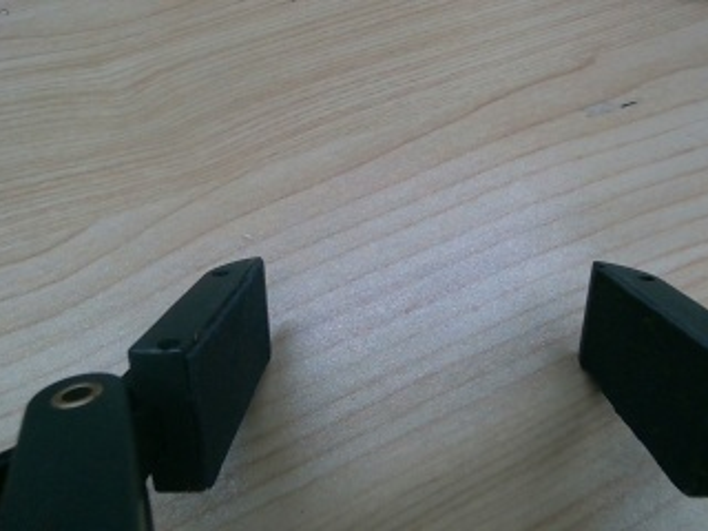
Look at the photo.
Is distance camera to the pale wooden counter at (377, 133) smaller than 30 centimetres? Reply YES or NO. YES
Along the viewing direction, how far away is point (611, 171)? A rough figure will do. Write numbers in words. thirteen centimetres
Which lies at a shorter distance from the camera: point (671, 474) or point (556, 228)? point (671, 474)
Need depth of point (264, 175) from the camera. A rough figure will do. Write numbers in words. thirteen centimetres
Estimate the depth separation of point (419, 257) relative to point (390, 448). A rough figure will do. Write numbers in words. two centimetres
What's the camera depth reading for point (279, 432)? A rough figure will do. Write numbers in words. ten centimetres
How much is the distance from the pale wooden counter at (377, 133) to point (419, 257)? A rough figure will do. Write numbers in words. four centimetres
